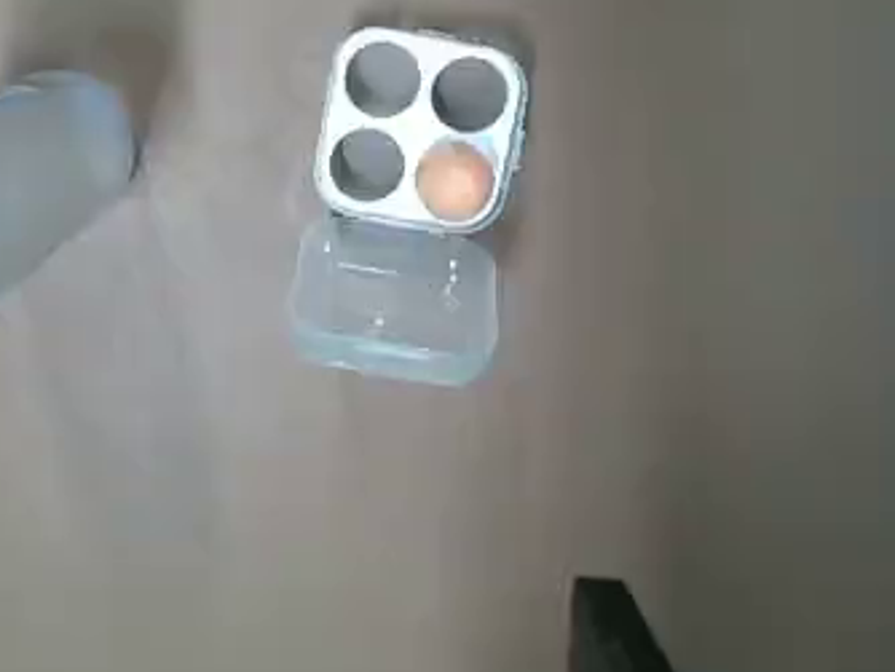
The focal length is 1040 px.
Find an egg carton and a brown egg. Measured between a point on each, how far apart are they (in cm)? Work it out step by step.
Egg carton: at (408, 92), depth ≈ 56.7 cm
Brown egg: at (456, 175), depth ≈ 54.8 cm
Difference in the image plane ≈ 5.2 cm
Depth difference = 56.7 − 54.8 = 1.9 cm
Straight-line distance = √(difference in the image plane² + depth difference²) = √(5.2² + 1.9²) = 5.5 cm
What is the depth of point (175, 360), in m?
0.630
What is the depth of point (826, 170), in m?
0.582
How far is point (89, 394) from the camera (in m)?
0.638
